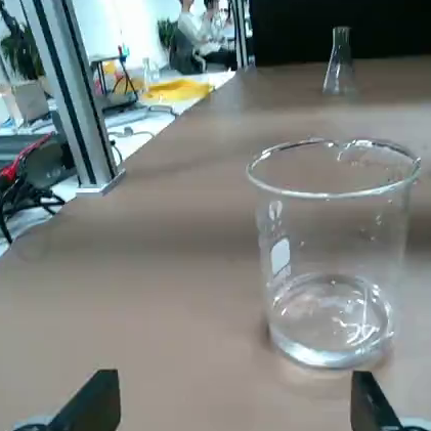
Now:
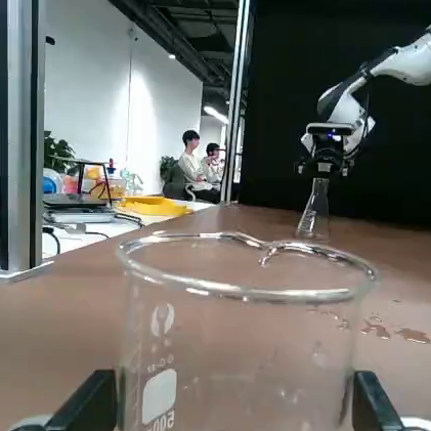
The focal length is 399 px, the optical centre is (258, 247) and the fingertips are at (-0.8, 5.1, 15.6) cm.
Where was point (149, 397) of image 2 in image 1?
[274, 258]
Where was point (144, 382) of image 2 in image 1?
[270, 249]
